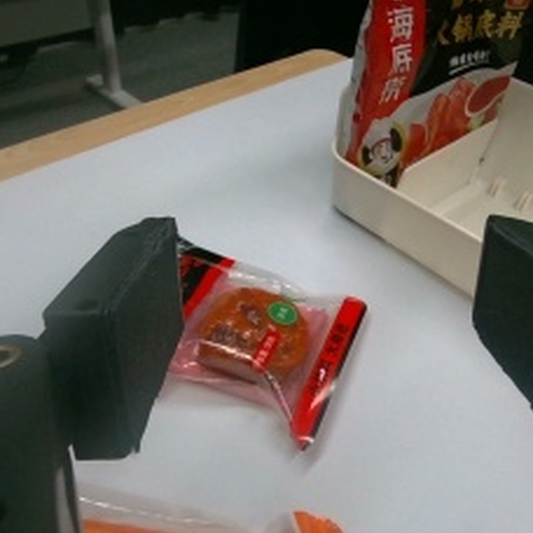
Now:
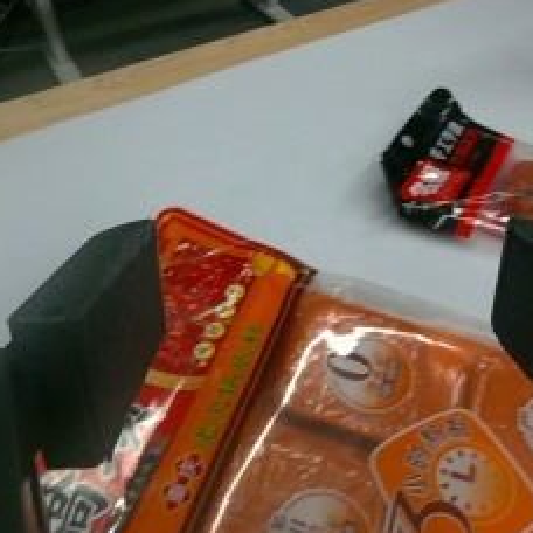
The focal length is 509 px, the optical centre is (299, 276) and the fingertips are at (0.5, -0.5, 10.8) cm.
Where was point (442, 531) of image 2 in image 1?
out of view
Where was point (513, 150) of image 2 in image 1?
[224, 278]
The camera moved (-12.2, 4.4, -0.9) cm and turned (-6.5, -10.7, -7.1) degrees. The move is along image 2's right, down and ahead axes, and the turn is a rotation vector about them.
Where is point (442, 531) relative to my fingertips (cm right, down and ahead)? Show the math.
In image 1: out of view, so can't triangulate
Depth ≈ 17.2 cm
Right of the camera = (x − centre x) × depth ÷ focal length = (442 − 299) × 17.2 ÷ 509 = 4.8 cm
Down from the camera = (y − centre y) × depth ÷ focal length = (531 − 276) × 17.2 ÷ 509 = 8.6 cm
Offset = (right, down, depth) − fingertips = (4.8, 8.6, 17.2) − (0.5, -0.5, 10.8) = (4.3, 9.1, 6.4) cm
Between the fingers? no
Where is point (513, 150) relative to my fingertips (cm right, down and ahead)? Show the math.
In image 1: (224, 278)
Lens distortion: small
Corrected for the turn = (224, 278) rotated by (6.5, 10.7, 7.1) degrees = (323, 217)
Parallax in x = 323 − 513 = -190 px
Pixels from centre = 323 − 299 = 24 px
Depth = (focal length × move right − pixels from centre × move ahead) ÷ parallax = (509 × (-12.2) − 24 × (-0.9)) ÷ (-190) = (-6209.8 − (-21.6)) ÷ (-190) = -6188.2 ÷ (-190) = 32.6 cm
Right of the camera = (x − centre x) × depth ÷ focal length = (513 − 299) × 32.6 ÷ 509 = 13.7 cm
Down from the camera = (y − centre y) × depth ÷ focal length = (150 − 276) × 32.6 ÷ 509 = -8.1 cm
Offset = (right, down, depth) − fingertips = (13.7, -8.1, 32.6) − (0.5, -0.5, 10.8) = (13.2, -7.6, 21.8) cm
Between the fingers? no
